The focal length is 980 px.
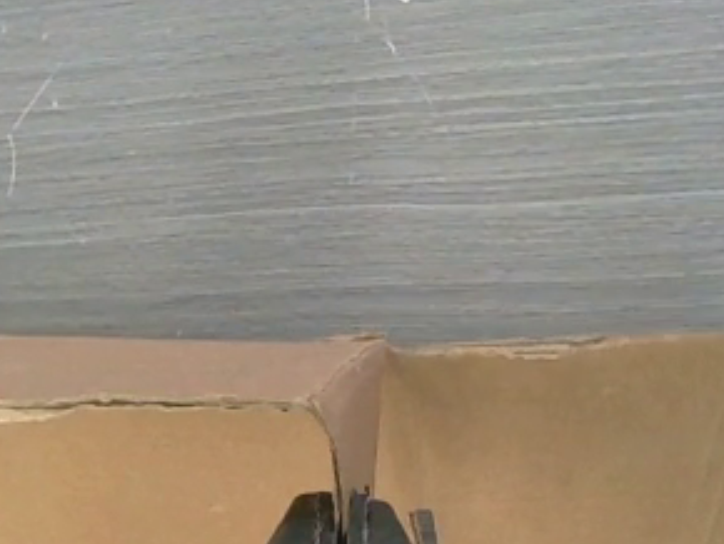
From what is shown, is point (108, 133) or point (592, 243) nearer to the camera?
point (592, 243)

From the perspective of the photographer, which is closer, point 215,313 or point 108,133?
point 215,313

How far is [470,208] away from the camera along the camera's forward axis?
372mm

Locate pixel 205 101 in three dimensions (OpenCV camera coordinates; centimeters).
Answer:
(-6.4, -6.9, 41.2)

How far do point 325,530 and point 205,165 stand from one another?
29.2 centimetres

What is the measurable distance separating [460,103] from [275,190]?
79mm

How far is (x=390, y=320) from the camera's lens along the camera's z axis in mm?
361

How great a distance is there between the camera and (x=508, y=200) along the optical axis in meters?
0.371

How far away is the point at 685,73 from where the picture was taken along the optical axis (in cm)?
37.8

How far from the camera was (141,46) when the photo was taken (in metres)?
0.428

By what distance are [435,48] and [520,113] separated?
0.045m

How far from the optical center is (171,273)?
385 millimetres

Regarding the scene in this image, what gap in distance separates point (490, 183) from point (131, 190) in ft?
0.473

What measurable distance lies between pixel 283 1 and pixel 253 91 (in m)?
0.043

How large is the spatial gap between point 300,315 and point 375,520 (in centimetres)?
24.5

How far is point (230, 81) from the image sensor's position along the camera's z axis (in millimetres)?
414

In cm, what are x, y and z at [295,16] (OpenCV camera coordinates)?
(-2.7, -10.4, 41.9)

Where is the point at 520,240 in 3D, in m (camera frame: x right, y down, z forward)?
(0.058, -0.011, 0.364)

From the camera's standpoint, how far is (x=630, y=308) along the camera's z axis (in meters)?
0.346

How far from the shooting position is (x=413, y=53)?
0.402 metres
